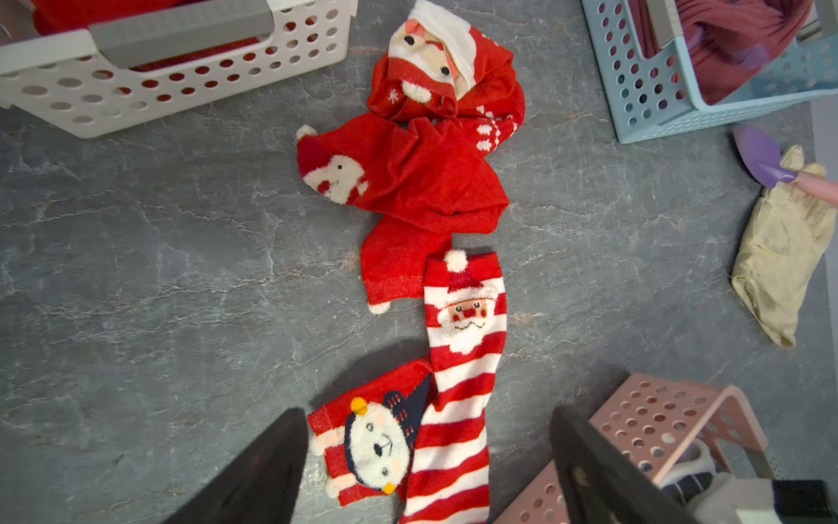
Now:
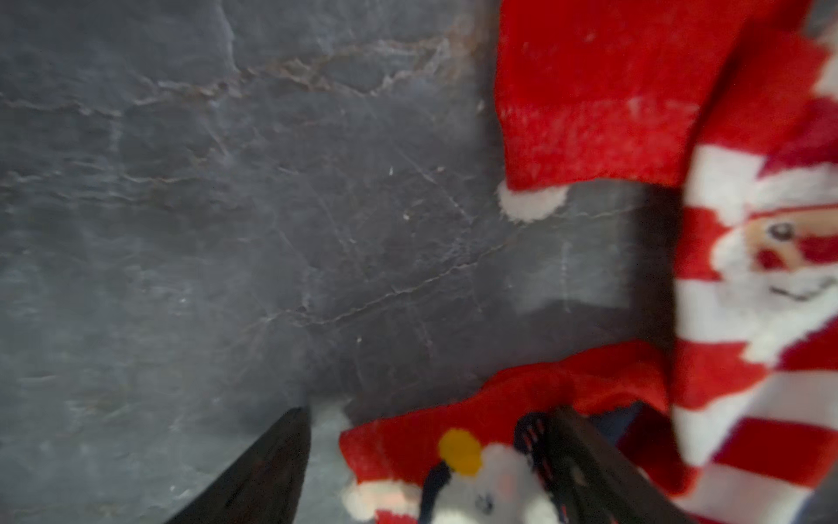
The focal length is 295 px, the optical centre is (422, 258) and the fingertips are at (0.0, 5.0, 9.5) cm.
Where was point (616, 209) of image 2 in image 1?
[411, 307]
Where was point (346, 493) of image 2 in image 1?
[311, 442]
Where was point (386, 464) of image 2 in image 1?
[329, 422]
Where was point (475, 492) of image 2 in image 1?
[365, 422]
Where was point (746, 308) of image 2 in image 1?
[447, 334]
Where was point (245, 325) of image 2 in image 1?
[266, 370]
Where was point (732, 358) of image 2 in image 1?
[446, 351]
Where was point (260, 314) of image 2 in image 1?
[273, 364]
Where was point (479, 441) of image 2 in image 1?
[366, 401]
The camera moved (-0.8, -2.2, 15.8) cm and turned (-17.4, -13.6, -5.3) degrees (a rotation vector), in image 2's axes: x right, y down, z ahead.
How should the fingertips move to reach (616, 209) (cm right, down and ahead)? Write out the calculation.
Match in image 1: (411, 307)
Lens distortion: small
Corrected for the turn = (411, 307) rotated by (17.4, 13.6, 5.3) degrees = (482, 219)
Parallax in x = 482 − 616 = -134 px
Pixels from centre = 482 − 422 = 60 px
Depth = (focal length × move right − pixels from centre × move ahead) / parallax = (295 × (-0.8) − 60 × 15.8) / (-134) = (-236 − 948) / (-134) = -1184 / (-134) = 8.8 cm
Right of the camera = (x − centre x) × depth / focal length = (616 − 422) × 8.8 / 295 = 5.8 cm
Down from the camera = (y − centre y) × depth / focal length = (209 − 258) × 8.8 / 295 = -1.5 cm
Offset = (right, down, depth) − fingertips = (5.8, -1.5, 8.8) − (0.0, 5.0, 9.5) = (5.8, -6.5, -0.7) cm
Would closing now pinch that exact spot? no
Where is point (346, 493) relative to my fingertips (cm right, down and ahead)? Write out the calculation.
Match in image 1: (311, 442)
Lens distortion: small
Corrected for the turn = (311, 442) rotated by (17.4, 13.6, 5.3) degrees = (384, 322)
Parallax in y = 322 − 493 = -171 px
Pixels from centre = 322 − 258 = 64 px
Depth = (focal length × move down − pixels from centre × move ahead) / parallax = (295 × (-2.2) − 64 × 15.8) / (-171) = (-649 − 1011.2) / (-171) = -1660.2 / (-171) = 9.7 cm
Right of the camera ≈ -2.5 cm
Down from the camera ≈ 7.3 cm
Offset = (right, down, depth) − fingertips = (-2.5, 7.3, 9.7) − (0.0, 5.0, 9.5) = (-2.5, 2.3, 0.2) cm
Would closing now pinch that exact spot? no
